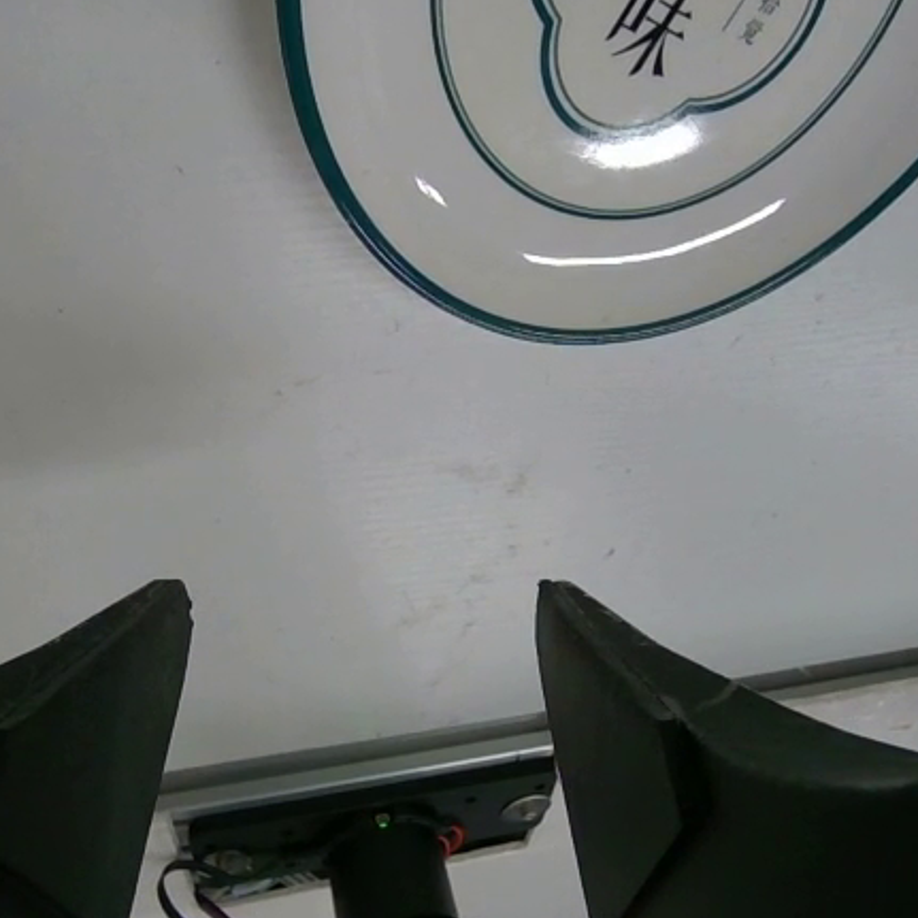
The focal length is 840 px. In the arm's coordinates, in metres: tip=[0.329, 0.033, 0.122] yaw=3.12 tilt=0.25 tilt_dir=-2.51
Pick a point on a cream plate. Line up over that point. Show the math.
Cream plate: at (580, 162)
Going straight down, the gripper lands at: (289, 304)
Offset right in the picture: about 0.076 m
Offset up in the picture: about 0.035 m
Picture right, in the arm's axes = (cos(yaw), sin(yaw)) = (cos(3.12), sin(3.12)) = (-1.000, 0.022)
Picture up, in the arm's axes = (-sin(yaw), cos(yaw)) = (-0.022, -1.000)
Move = offset right * picture right + offset up * picture up = 0.076 * (-1.000, 0.022) + 0.035 * (-0.022, -1.000) = (-0.077, -0.033) m
Target = tip + move = (0.329, 0.033) + (-0.077, -0.033) = (0.252, 0.000) m
Length of the move = sqrt((-0.077)^2 + (-0.033)^2) = 0.084 m
Already lined up (within 0.02 m)? 0.084 >= 0.02, so no
